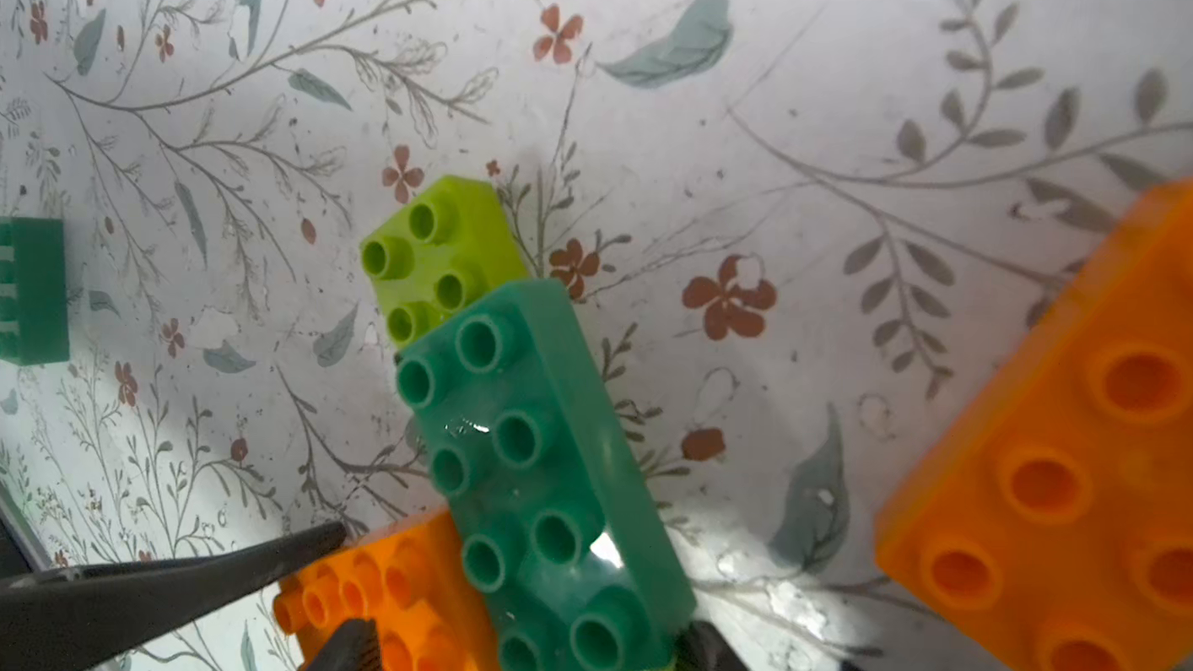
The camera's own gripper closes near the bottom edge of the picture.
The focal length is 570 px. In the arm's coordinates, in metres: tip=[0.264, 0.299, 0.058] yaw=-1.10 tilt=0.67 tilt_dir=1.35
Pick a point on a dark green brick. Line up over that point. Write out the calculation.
Dark green brick: at (539, 469)
Where the gripper would land: (559, 626)
Gap right in the picture: about -0.003 m
Gap up in the picture: about 0.027 m
Picture right, in the arm's axes = (cos(yaw), sin(yaw)) = (cos(-1.10), sin(-1.10)) = (0.454, -0.891)
Picture up, in the arm's axes = (-sin(yaw), cos(yaw)) = (0.891, 0.454)
Move = gap right * picture right + gap up * picture up = -0.003 * (0.454, -0.891) + 0.027 * (0.891, 0.454) = (0.023, 0.015) m
Goal = tip + move = (0.264, 0.299) + (0.023, 0.015) = (0.287, 0.314) m
Length of the move = sqrt(0.023^2 + 0.015^2) = 0.027 m
Lined up before moving (within 0.02 m)? 0.027 >= 0.02, so no
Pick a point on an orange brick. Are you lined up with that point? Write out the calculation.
Orange brick: at (415, 612)
Where the gripper would land: (559, 626)
Gap right in the picture: about -0.031 m
Gap up in the picture: about -0.004 m
Picture right, in the arm's axes = (cos(yaw), sin(yaw)) = (cos(-1.10), sin(-1.10)) = (0.454, -0.891)
Picture up, in the arm's axes = (-sin(yaw), cos(yaw)) = (0.891, 0.454)
Move = gap right * picture right + gap up * picture up = -0.031 * (0.454, -0.891) + (-0.004) * (0.891, 0.454) = (-0.018, 0.026) m
Goal = tip + move = (0.264, 0.299) + (-0.018, 0.026) = (0.246, 0.325) m
Length of the move = sqrt((-0.018)^2 + 0.026^2) = 0.032 m
Lined up (within 0.02 m)? 0.032 >= 0.02, so no
